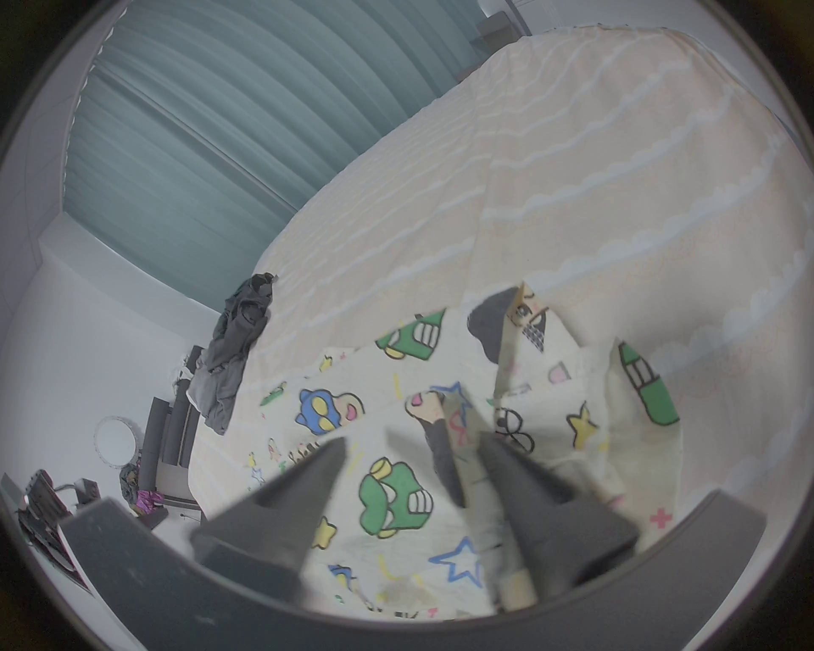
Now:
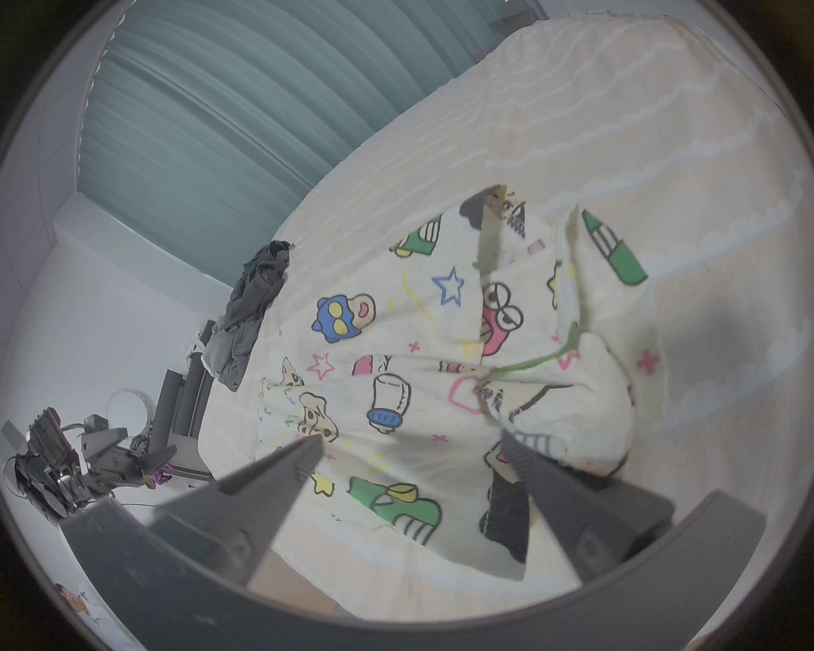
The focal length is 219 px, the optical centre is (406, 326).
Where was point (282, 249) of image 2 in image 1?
[265, 283]
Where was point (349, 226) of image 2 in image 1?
[332, 268]
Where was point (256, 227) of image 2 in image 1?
[239, 250]
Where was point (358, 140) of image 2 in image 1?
[342, 163]
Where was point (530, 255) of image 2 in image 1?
[551, 385]
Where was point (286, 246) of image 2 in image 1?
[269, 278]
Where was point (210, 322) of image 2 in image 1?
[196, 348]
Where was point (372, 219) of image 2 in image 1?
[356, 264]
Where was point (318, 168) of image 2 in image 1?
[302, 190]
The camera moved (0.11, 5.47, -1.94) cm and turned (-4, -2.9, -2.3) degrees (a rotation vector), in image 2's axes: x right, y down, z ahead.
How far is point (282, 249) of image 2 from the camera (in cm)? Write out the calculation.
Match in image 1: (265, 283)
Lens distortion: too large to triangulate
Depth by eye ≈ 62.2 cm
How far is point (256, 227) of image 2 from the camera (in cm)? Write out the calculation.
Match in image 1: (239, 250)
Lens distortion: too large to triangulate
Depth by eye ≈ 155.3 cm
